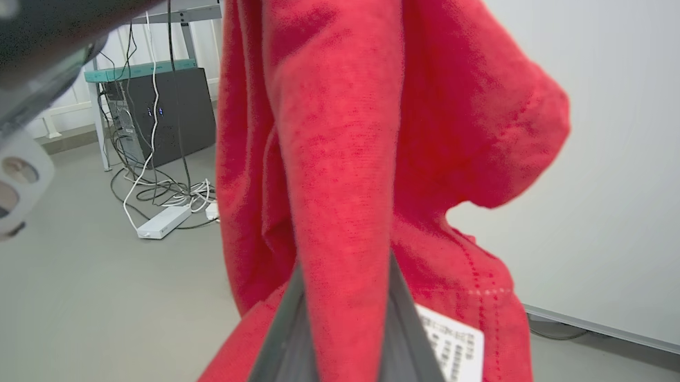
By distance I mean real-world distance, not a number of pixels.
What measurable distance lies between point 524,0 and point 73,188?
2004 mm

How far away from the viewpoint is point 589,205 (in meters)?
0.547

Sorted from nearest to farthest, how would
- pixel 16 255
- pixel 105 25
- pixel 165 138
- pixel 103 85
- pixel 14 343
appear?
pixel 105 25, pixel 14 343, pixel 16 255, pixel 103 85, pixel 165 138

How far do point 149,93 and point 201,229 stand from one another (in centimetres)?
94.0

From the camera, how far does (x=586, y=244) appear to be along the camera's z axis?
1.880ft

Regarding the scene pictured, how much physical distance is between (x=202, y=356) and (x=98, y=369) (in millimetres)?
219

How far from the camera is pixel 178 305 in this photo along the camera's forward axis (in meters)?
0.865

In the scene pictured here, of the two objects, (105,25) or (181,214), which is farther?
(181,214)

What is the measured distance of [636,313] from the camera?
1.881 ft

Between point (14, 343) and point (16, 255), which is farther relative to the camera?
point (16, 255)

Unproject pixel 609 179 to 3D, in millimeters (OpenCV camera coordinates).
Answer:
(428, -18, 518)

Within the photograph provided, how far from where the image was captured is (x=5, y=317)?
876 millimetres

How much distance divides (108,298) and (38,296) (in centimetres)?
23.0

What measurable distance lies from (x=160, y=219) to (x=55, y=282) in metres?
0.354

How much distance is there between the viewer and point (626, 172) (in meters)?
0.502

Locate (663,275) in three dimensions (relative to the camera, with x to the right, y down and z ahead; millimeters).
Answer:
(536, 140, 527)

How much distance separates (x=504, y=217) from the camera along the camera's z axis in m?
0.632

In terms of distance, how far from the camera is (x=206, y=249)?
1.088 metres

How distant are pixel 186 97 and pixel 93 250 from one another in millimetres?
1115

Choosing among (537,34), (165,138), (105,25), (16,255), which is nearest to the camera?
(105,25)

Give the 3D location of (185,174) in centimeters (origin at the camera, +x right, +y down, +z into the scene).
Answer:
(-79.2, -8.7, 174.2)

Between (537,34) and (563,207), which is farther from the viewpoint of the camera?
(563,207)

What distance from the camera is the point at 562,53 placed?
487mm
